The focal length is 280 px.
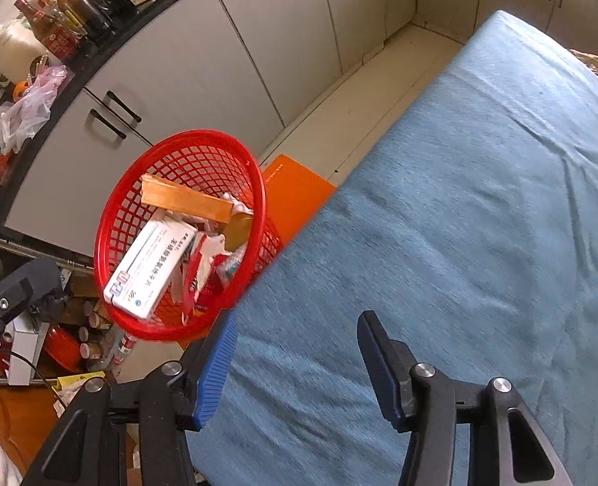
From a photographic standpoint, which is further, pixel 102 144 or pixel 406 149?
pixel 102 144

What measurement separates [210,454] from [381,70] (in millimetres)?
1450

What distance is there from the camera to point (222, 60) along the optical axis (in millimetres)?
627

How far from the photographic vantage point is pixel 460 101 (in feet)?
0.647

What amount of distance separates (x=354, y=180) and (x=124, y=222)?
258 mm

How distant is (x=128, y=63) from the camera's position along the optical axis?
0.434 metres

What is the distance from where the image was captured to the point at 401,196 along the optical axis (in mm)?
187

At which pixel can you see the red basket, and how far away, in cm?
(180,230), 26.8 cm

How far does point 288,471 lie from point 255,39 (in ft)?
3.023

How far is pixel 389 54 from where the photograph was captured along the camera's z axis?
1.119 m

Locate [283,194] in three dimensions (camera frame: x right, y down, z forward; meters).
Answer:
(-0.023, -0.073, 0.414)

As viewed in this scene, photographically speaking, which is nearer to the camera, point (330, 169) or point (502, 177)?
point (502, 177)

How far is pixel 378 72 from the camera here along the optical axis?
3.610ft

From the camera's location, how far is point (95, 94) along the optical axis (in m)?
0.421

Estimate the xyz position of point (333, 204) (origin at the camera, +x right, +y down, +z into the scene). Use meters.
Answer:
(0.025, -0.028, 0.198)

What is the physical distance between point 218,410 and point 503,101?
0.372m

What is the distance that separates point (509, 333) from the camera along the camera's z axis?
145 millimetres

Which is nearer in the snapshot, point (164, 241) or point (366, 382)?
point (366, 382)
